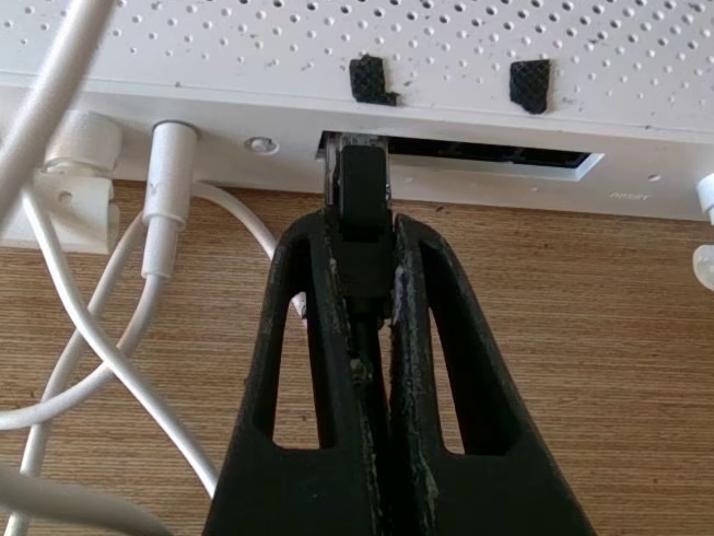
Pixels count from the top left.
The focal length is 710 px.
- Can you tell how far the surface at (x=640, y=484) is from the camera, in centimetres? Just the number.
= 15.1
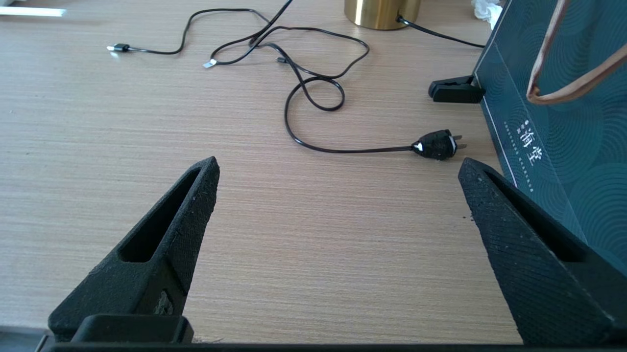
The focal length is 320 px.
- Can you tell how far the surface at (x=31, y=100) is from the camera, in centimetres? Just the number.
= 39.6
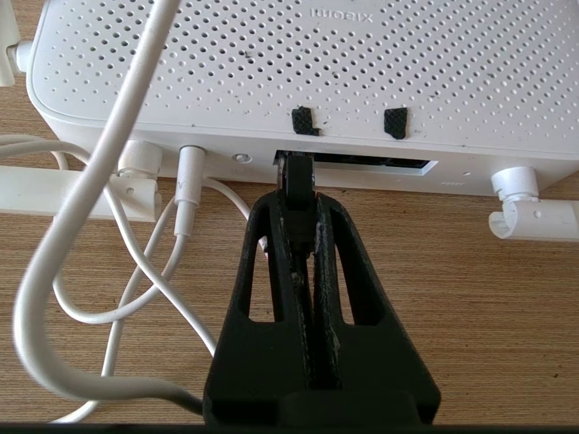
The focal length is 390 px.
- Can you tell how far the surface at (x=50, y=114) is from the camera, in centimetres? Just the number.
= 11.9
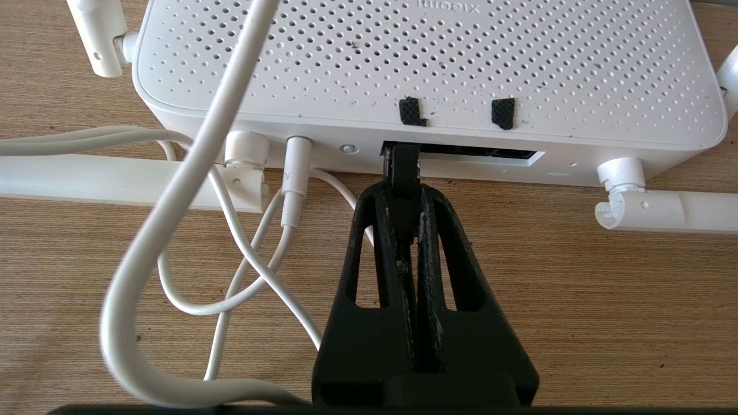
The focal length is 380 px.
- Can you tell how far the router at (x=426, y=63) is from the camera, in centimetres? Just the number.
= 13.0
